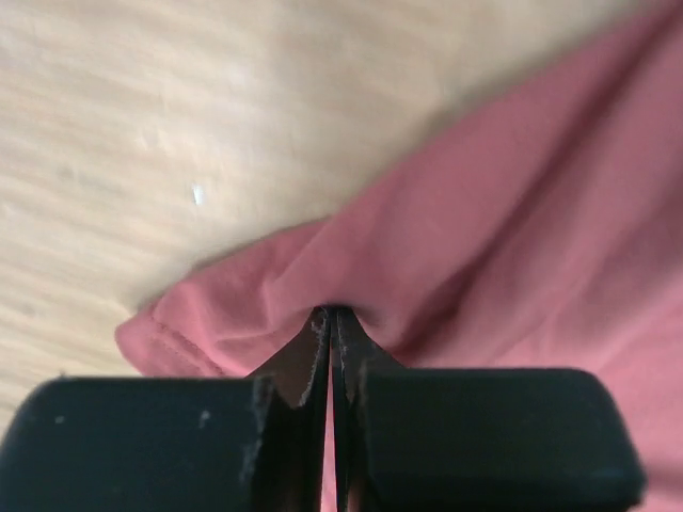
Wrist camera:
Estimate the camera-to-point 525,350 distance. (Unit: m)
I'd say 0.149 metres.
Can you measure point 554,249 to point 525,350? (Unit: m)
Close to 0.042 metres.
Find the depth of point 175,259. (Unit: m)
0.153 metres or so.
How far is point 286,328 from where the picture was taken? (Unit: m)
0.158 metres from the camera.
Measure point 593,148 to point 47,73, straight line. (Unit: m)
Around 0.163 metres.
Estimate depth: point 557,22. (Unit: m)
Close to 0.104 metres.
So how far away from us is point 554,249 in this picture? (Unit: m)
Roughly 0.128 metres from the viewpoint.
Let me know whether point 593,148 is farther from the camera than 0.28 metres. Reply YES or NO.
NO
